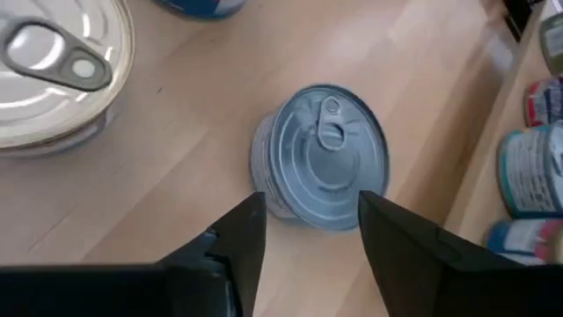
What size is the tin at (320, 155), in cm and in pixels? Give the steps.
Real size ≈ 8.2 cm
Edge pixels: (320, 84), (320, 227)
Apparent size = 227 − 84 = 143 px
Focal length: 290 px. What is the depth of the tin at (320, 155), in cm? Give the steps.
Distance from the camera = focal length × real size ÷ apparent size = 290 × 8.2 ÷ 143 = 16.6 cm
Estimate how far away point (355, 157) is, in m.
0.175
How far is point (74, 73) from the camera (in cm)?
10.3
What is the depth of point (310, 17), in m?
0.217
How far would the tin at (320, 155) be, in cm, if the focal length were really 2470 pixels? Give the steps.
Distance from the camera = focal length × real size ÷ apparent size = 2470 × 8.2 ÷ 143 = 141.6 cm
